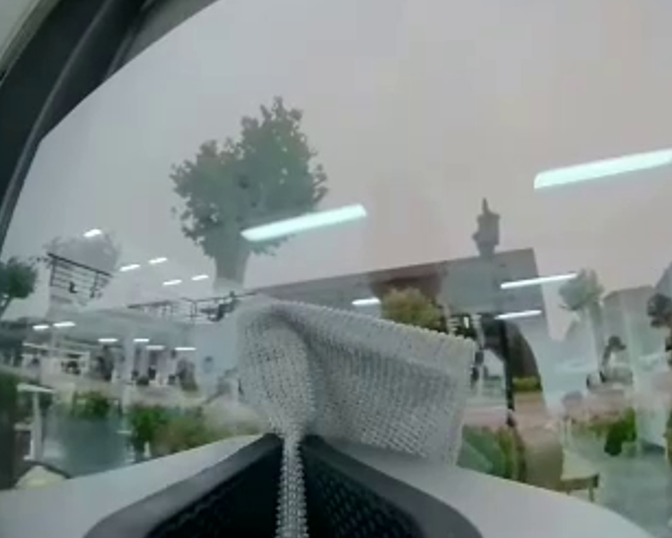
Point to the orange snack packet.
The camera can't see the orange snack packet from here.
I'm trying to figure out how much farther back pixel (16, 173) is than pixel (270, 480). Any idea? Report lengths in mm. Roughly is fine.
About 420 mm.
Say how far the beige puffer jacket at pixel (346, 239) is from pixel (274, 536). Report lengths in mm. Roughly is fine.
The camera can't see the beige puffer jacket from here.
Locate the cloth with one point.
(351, 366)
